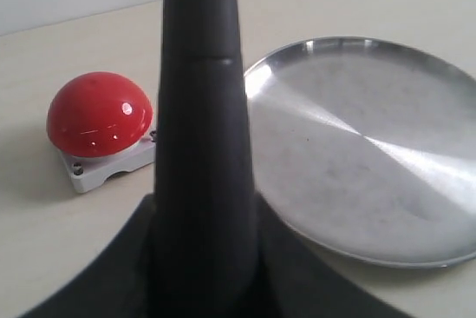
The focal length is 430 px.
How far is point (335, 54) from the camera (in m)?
0.479
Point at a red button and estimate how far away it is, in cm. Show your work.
Pixel: (101, 113)
Edges: (99, 72), (99, 156)
Size in the image = 156 - 72 = 84 px
Actual size ≈ 7.5 cm
Distance from the camera = focal length × actual size / size in the image = 430 × 7.5 / 84 = 38.4 cm
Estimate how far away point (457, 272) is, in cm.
31.5
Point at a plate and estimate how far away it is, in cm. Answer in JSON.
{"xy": [363, 122], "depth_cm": 41.5}
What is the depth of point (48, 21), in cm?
56.3
